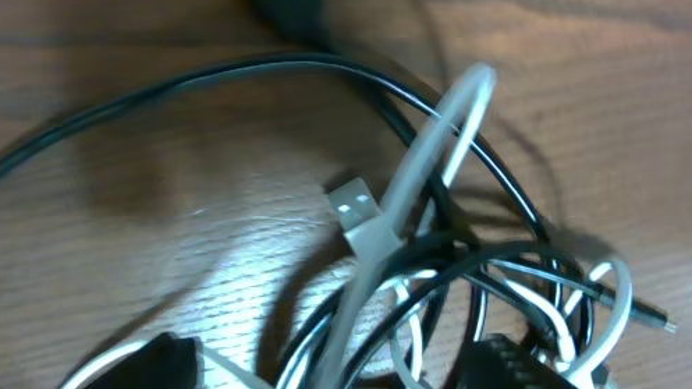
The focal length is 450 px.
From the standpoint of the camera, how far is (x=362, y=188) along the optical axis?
0.135 meters

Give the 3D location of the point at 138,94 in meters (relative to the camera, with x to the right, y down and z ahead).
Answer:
(-0.054, -0.026, 0.116)

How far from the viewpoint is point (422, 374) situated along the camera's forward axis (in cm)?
15.8

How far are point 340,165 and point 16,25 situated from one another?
0.089 metres

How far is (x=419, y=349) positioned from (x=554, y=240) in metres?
0.064

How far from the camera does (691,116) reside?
0.164 m

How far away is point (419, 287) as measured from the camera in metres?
0.126

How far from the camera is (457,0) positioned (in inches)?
5.23

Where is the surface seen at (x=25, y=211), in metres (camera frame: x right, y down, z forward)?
(-0.084, 0.004, 0.115)

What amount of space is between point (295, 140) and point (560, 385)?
88 mm

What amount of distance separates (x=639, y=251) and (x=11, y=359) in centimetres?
21.1

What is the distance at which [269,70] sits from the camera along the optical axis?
12.3 centimetres

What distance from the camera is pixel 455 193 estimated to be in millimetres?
146

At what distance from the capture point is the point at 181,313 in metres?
0.131

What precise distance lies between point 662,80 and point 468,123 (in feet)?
0.245

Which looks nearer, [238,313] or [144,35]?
[144,35]

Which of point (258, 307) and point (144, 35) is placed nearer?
point (144, 35)

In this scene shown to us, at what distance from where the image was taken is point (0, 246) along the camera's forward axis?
4.54 inches

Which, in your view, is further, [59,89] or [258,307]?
[258,307]

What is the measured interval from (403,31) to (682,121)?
4.37 inches

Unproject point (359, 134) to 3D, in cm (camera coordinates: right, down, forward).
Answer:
(0.4, -1.8, 13.4)
